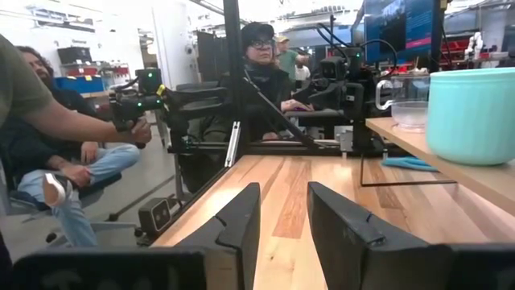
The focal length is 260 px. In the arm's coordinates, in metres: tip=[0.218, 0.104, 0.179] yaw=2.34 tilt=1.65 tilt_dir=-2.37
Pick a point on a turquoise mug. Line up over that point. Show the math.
Turquoise mug: at (471, 109)
Going straight down, the gripper lands: below the image
Error right in the image ≈ 0.182 m
Error up in the image ≈ 0.136 m
Image right, in the arm's axes = (cos(yaw), sin(yaw)) = (cos(2.34), sin(2.34)) = (-0.696, 0.718)
Image up, in the arm's axes = (-sin(yaw), cos(yaw)) = (-0.718, -0.696)
Move = error right × image right + error up × image up = 0.182 × (-0.696, 0.718) + 0.136 × (-0.718, -0.696) = (-0.224, 0.036) m
Target = tip + move = (0.218, 0.104) + (-0.224, 0.036) = (-0.006, 0.140) m
Distance to move = √((-0.224)² + 0.036²) = 0.227 m
Lined up already (within 0.02 m)? 0.227 ≥ 0.02, so no
